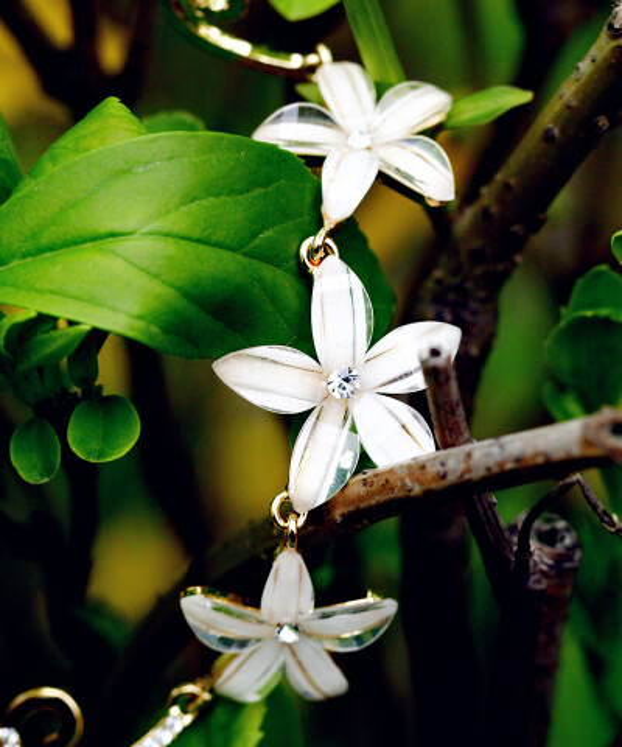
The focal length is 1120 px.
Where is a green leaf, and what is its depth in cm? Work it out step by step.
Position in the image: (90, 136)
Opposite edges: (25, 182), (131, 112)
Span in the image = √((131 − 25)² + (182 − 112)²) = 127 px
True span ≈ 1.2 cm
Distance from the camera = focal length × true span / span in the image = 1120 × 1.2 / 127 = 10.6 cm
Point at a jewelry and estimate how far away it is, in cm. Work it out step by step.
Position in the image: (283, 629)
Opposite edges: (199, 640), (394, 613)
Span in the image = √((394 − 199)² + (640 − 613)²) = 197 px
True span ≈ 2.1 cm
Distance from the camera = focal length × true span / span in the image = 1120 × 2.1 / 197 = 11.9 cm
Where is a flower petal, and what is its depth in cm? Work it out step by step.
Position in the image: (322, 456)
Opposite edges: (304, 512), (341, 402)
Span in the image = √((341 − 304)² + (512 − 402)²) = 116 px
True span ≈ 1.2 cm
Distance from the camera = focal length × true span / span in the image = 1120 × 1.2 / 116 = 11.6 cm
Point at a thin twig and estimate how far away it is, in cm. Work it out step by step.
Position in the image: (459, 436)
Opposite edges: (431, 352), (503, 579)
Span in the image = √((503 − 431)² + (579 − 352)²) = 238 px
True span ≈ 2.1 cm
Distance from the camera = focal length × true span / span in the image = 1120 × 2.1 / 238 = 9.9 cm
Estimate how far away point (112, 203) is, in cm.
10.4
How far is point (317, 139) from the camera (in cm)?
12.4
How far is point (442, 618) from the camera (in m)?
0.147
